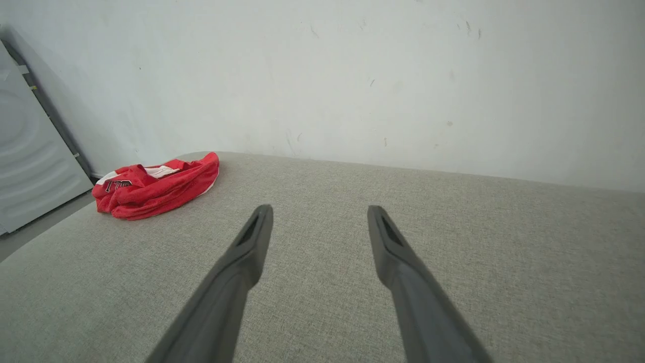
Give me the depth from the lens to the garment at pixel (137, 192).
13.9 inches
